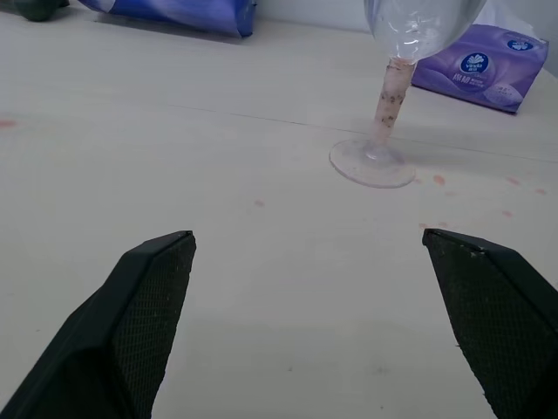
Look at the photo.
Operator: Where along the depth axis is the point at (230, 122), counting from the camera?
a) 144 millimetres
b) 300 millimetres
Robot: b) 300 millimetres
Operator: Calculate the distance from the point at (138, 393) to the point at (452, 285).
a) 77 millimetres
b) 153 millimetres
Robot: a) 77 millimetres
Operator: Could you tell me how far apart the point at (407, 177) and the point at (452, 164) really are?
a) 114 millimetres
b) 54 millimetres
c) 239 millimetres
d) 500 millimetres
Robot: b) 54 millimetres
